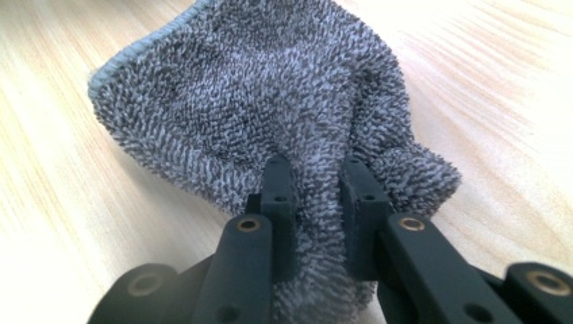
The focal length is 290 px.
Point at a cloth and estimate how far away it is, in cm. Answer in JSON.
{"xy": [257, 101], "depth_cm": 10.9}
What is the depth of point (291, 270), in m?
0.08
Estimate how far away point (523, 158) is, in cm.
12.2
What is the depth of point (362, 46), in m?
0.10
